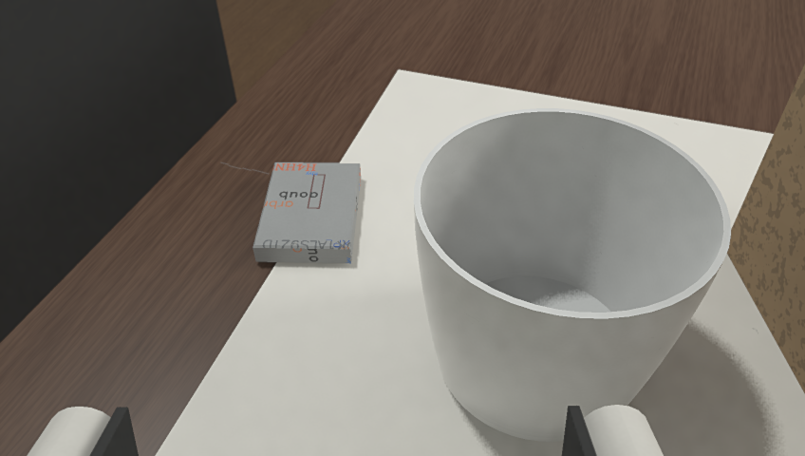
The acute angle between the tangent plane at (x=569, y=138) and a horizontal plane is 87 degrees.
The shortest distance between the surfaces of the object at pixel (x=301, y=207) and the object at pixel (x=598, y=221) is 4.2 centimetres.
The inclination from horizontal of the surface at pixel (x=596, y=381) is 84 degrees.
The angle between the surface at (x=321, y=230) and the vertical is 90 degrees.
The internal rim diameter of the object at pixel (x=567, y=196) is 8.3 centimetres.
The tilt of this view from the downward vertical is 46 degrees.
